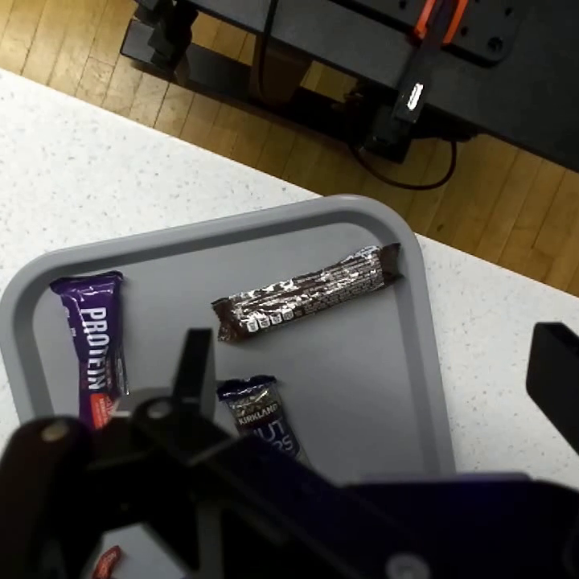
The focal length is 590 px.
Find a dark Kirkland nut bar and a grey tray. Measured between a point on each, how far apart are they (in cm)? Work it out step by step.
Dark Kirkland nut bar: at (254, 310), depth ≈ 40.7 cm
Grey tray: at (351, 359), depth ≈ 44.1 cm
Gap in the image plane ≈ 8.1 cm
Depth gap = 44.1 − 40.7 = 3.4 cm
Straight-line distance = √(gap in the image plane² + depth gap²) = √(8.1² + 3.4²) = 8.8 cm
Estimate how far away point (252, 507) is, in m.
0.083
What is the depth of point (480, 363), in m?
0.449
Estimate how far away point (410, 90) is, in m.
0.438
